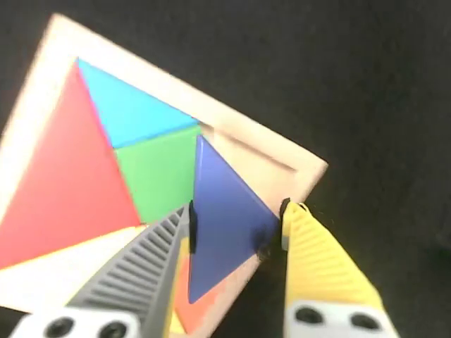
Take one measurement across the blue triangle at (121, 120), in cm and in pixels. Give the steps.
Physical size ≈ 2.4 cm
Opposite edges: (110, 143), (138, 89)
Size in pixels = sqrt((138 - 110)^2 + (143 - 89)^2) = 61 px
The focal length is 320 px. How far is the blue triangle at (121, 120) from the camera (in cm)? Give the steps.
Distance = focal length * physical size / size in pixels = 320 * 2.4 / 61 = 12.6 cm
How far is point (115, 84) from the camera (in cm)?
12.2
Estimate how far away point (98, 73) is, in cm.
12.0
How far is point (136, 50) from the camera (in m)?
0.122
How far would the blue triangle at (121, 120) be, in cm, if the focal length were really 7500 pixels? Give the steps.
Distance = focal length * physical size / size in pixels = 7500 * 2.4 / 61 = 295.1 cm
